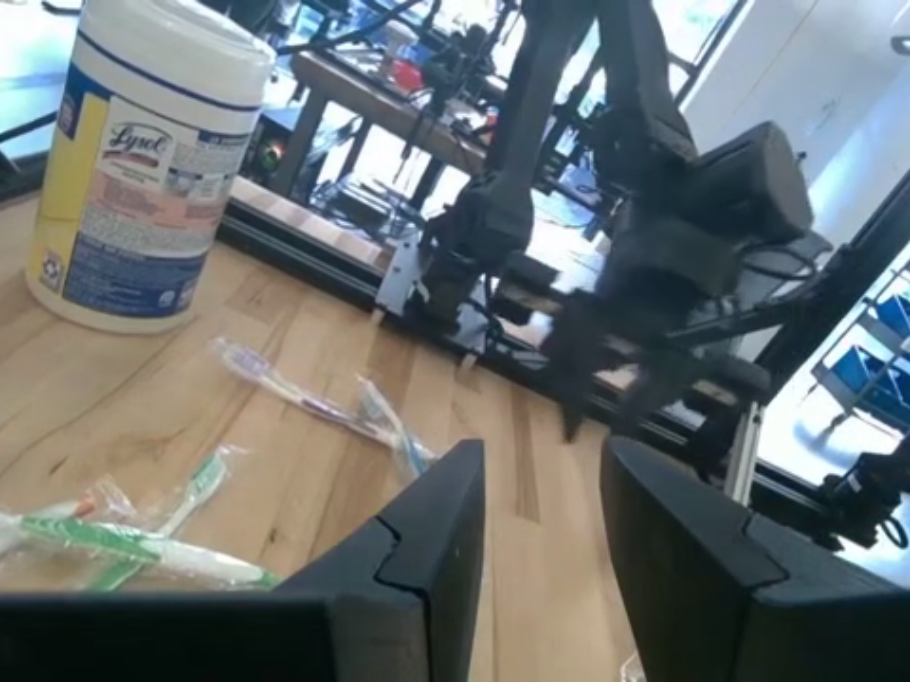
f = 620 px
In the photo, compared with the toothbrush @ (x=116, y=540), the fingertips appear higher.
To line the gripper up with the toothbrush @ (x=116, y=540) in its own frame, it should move 19 cm left and 13 cm down.
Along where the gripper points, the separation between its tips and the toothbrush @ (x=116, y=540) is 15 cm.
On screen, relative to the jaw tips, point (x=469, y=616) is lower.
